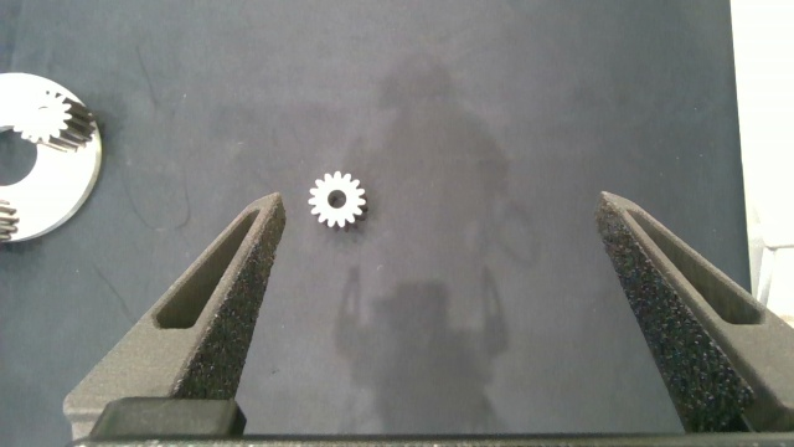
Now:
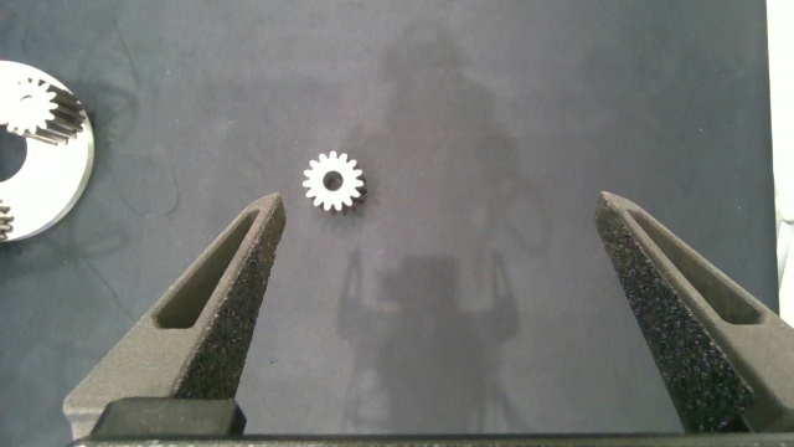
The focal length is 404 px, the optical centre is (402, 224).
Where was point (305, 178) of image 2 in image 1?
[311, 196]
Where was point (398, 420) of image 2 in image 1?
[394, 430]
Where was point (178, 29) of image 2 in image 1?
[195, 56]
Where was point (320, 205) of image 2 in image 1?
[324, 222]
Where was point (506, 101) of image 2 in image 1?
[499, 128]
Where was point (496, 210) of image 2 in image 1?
[489, 229]
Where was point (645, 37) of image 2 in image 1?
[626, 74]
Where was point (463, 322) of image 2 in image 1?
[457, 335]
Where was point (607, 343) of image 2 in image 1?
[593, 357]
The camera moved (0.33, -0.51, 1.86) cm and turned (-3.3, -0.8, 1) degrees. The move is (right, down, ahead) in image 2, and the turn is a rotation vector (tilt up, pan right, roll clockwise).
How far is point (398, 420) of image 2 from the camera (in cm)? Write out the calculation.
Match in image 1: (394, 430)
Lens distortion: small
With the camera's turn undone = (394, 430) rotated by (3.3, 0.8, -1) degrees = (403, 402)
Parallax in y = 402 - 420 = -18 px
Pixels from centre = 402 - 224 = 178 px
Depth = (focal length × move down - pixels from centre × move ahead) / parallax = (404 × (-0.51) - 178 × 1.86) / (-18) = (-206.04 - 331.08) / (-18) = -537.12 / (-18) = 29.8 cm
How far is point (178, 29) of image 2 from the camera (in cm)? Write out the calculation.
Match in image 1: (195, 56)
Lens distortion: small
With the camera's turn undone = (195, 56) rotated by (3.3, 0.8, -1) degrees = (194, 33)
Parallax in x = 194 - 178 = 16 px
Pixels from centre = 194 - 402 = -208 px
Depth = (focal length × move right - pixels from centre × move ahead) / parallax = (404 × 0.33 - (-208) × 1.86) / 16 = (133.32 - (-386.88)) / 16 = 520.2 / 16 = 32.5 cm
